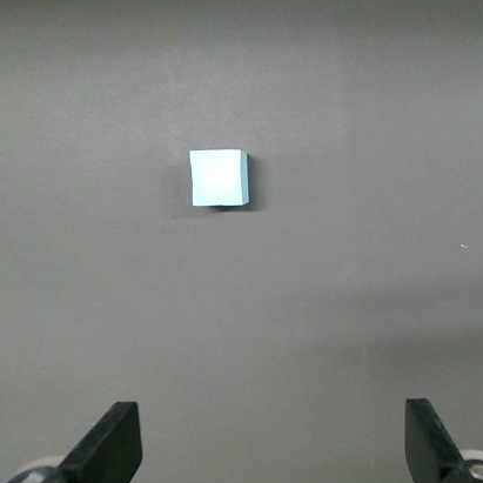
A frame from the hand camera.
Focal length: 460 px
Question: What's the depth of the blue block in this frame in cm?
Answer: 51 centimeters.

Question: Is the blue block to the gripper's left or to its right?
Answer: Left.

Question: In this camera frame, is the blue block above or below where the gripper is pointing, i.e. should it move up or down?
Answer: Up.

